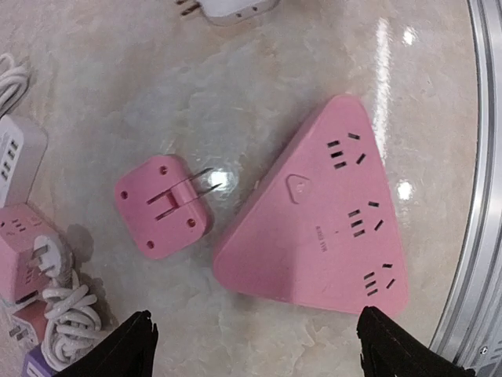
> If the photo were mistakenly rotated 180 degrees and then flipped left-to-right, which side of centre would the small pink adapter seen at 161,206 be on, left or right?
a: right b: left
b
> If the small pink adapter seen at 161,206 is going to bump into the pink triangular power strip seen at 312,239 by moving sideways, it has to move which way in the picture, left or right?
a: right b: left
a
